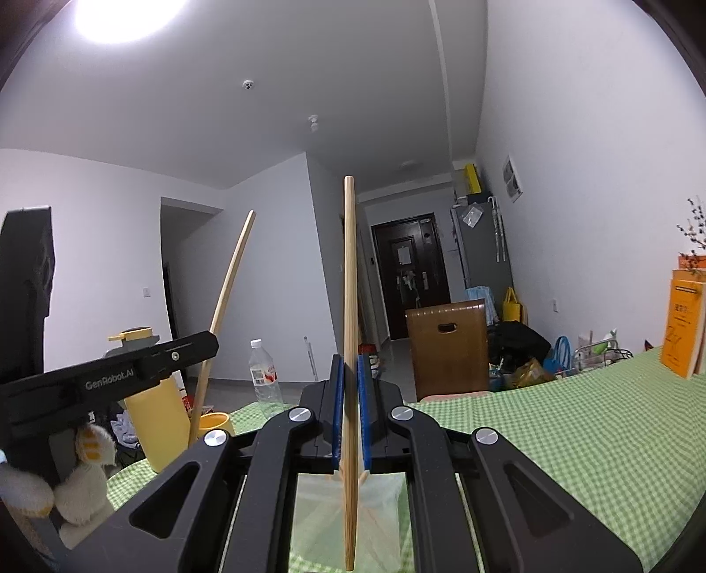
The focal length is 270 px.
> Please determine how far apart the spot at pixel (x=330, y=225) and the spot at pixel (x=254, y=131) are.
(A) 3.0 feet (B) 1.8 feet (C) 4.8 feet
(C) 4.8 feet
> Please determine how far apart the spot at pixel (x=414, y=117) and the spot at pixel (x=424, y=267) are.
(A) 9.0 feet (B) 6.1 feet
(A) 9.0 feet
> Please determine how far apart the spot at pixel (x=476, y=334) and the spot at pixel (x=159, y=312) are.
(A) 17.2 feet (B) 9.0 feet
(B) 9.0 feet
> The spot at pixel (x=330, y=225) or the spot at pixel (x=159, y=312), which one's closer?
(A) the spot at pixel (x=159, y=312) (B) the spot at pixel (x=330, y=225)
(A) the spot at pixel (x=159, y=312)
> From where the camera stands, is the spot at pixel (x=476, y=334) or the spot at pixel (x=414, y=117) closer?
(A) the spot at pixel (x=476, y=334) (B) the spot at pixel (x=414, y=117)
(A) the spot at pixel (x=476, y=334)
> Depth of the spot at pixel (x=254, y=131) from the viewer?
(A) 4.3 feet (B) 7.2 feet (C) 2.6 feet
(B) 7.2 feet
